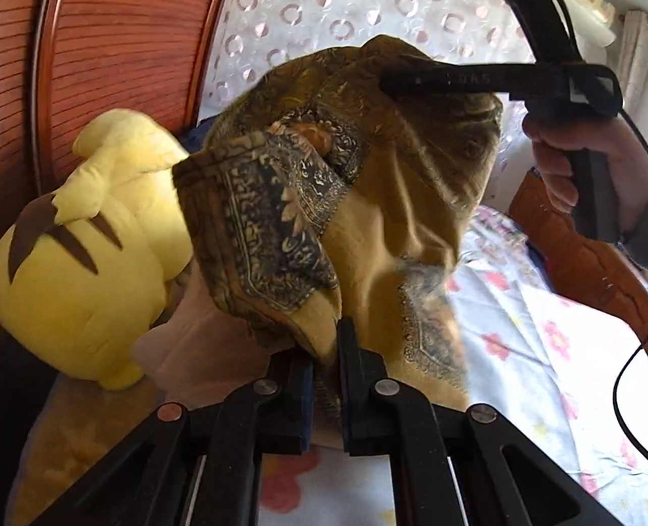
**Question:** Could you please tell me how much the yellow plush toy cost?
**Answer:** Can't tell from the photo.

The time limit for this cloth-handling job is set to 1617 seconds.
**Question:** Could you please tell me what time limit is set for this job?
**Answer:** 1617 seconds

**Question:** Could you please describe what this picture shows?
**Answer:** A black two-jawed gripper is in front of a gold-brown patterned cloth above a floral-sheeted bed, with a yellow plush toy on the left and a hand holding a black device on the right.

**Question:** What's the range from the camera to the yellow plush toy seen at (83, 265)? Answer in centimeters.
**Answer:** 24 centimetres

